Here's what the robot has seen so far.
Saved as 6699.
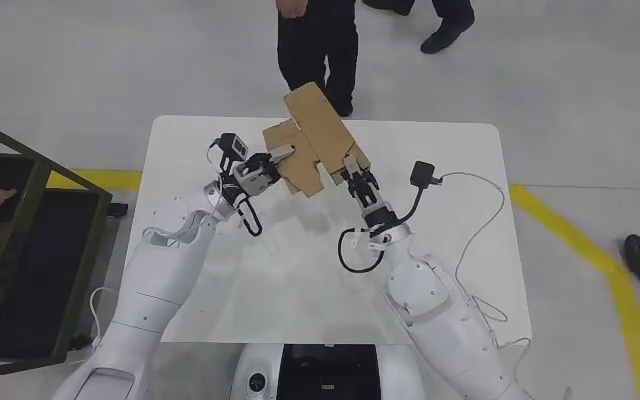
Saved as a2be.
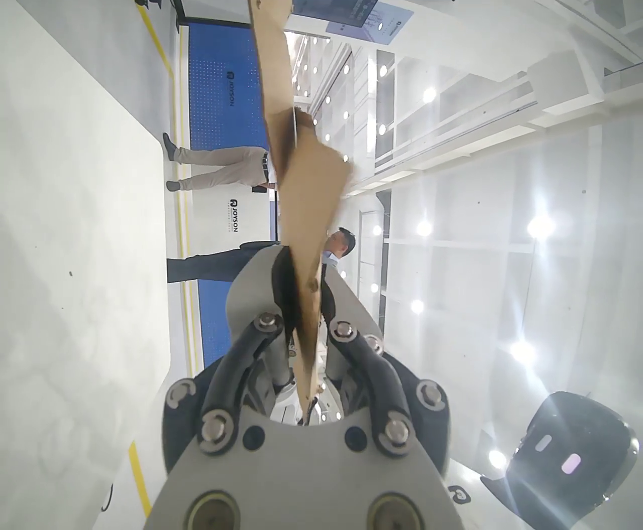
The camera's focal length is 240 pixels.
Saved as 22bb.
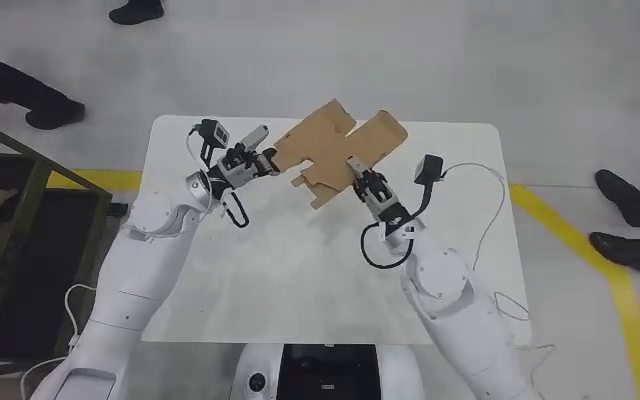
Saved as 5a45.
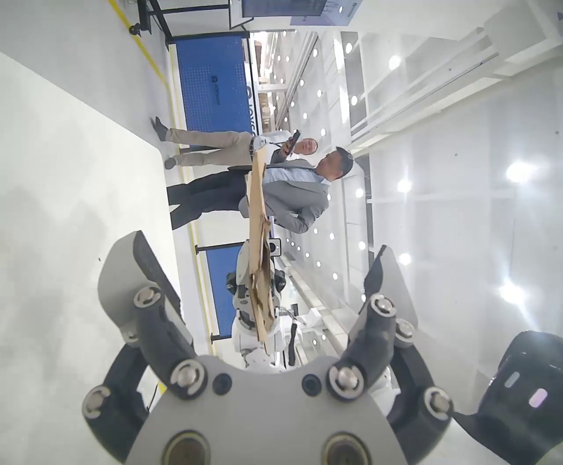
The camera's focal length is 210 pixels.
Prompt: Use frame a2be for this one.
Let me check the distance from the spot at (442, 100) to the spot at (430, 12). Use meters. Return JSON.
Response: {"answer_m": 2.2}

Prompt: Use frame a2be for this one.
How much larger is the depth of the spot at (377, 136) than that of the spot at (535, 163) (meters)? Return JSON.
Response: {"answer_m": 2.0}

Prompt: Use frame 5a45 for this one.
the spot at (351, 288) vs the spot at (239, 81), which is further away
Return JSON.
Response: {"answer": "spot at (351, 288)"}

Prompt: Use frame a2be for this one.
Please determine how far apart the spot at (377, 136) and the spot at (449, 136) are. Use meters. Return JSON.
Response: {"answer_m": 1.7}

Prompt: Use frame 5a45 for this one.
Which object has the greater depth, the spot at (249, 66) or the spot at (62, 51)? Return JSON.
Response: {"answer": "spot at (249, 66)"}

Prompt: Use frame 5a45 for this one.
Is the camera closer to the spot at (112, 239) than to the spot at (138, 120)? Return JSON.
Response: {"answer": true}

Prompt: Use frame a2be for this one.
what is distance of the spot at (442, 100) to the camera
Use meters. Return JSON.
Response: {"answer_m": 4.2}

